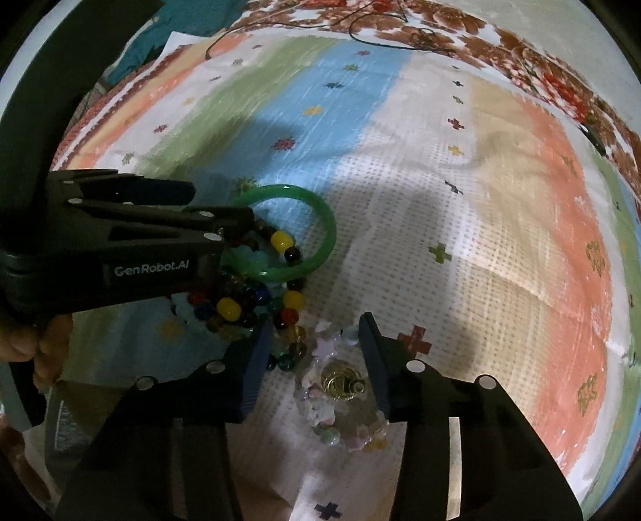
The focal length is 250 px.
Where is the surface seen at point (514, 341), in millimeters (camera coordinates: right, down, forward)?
(123, 50, 115)

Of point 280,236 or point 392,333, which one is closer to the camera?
point 392,333

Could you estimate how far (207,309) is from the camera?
12.0 centimetres

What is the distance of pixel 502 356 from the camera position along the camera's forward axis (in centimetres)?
11.2

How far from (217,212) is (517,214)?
21.4cm

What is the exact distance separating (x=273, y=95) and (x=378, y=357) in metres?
0.276

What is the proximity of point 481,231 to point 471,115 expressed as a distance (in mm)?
172

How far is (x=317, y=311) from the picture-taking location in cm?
13.5

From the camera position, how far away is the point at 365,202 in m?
0.158

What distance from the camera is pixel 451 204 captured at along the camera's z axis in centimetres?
15.2

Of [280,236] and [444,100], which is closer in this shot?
[280,236]

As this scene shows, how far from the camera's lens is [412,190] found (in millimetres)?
158

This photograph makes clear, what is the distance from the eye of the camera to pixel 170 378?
0.125 metres

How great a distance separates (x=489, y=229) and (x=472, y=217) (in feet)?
0.052

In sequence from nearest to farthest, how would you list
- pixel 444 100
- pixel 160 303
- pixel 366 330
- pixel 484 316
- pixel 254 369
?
1. pixel 254 369
2. pixel 366 330
3. pixel 484 316
4. pixel 160 303
5. pixel 444 100

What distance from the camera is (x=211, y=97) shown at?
0.798 ft

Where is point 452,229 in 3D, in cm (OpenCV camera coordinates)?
(8.7, -2.2, 14.5)

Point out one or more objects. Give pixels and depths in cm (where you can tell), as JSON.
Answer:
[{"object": "pale beaded bracelet", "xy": [321, 409]}, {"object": "small gold charm", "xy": [340, 382], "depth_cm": 11.9}]
